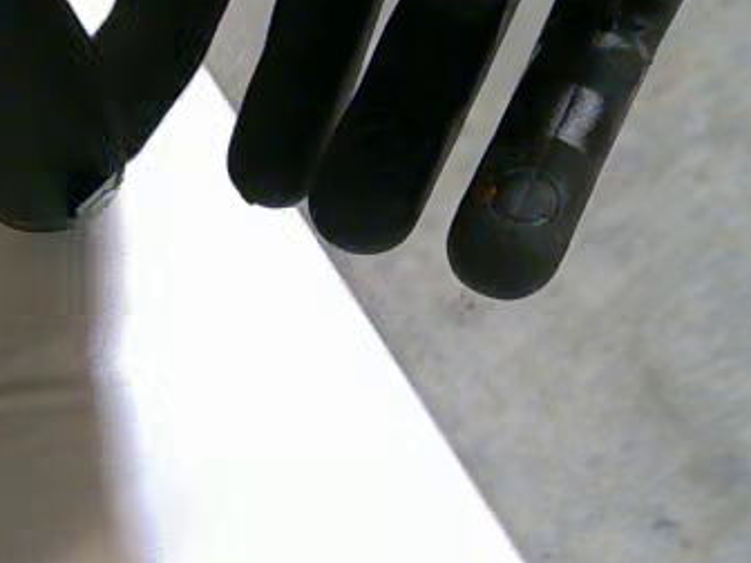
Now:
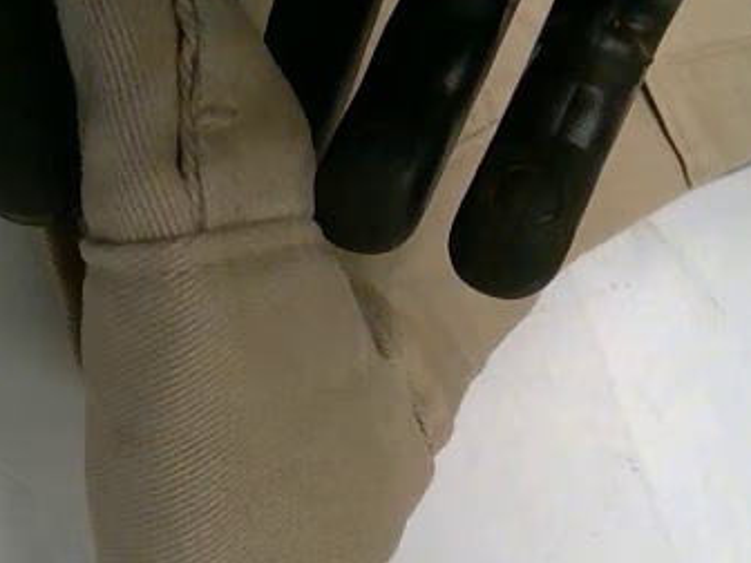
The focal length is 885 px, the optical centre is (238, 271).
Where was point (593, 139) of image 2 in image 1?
on the gripper
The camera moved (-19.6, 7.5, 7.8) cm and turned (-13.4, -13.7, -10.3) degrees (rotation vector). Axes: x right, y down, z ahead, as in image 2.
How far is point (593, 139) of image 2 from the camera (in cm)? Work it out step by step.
Match in image 1: it moves with the camera, so can't triangulate
Depth ~ 11.2 cm
